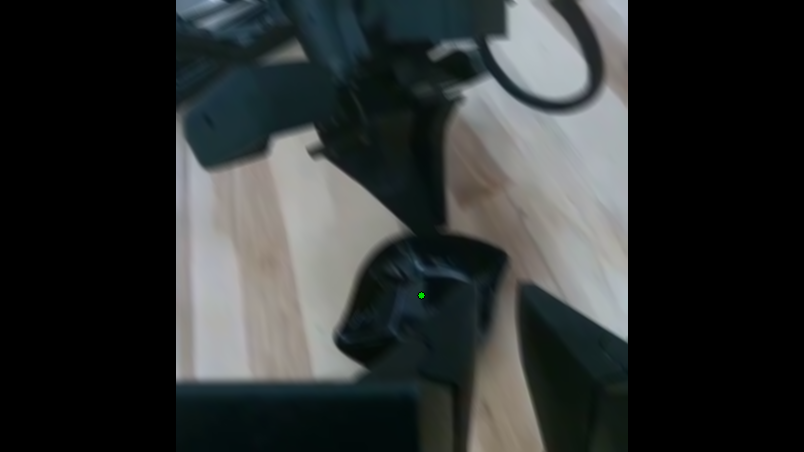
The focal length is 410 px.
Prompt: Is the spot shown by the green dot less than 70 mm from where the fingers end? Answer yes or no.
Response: no

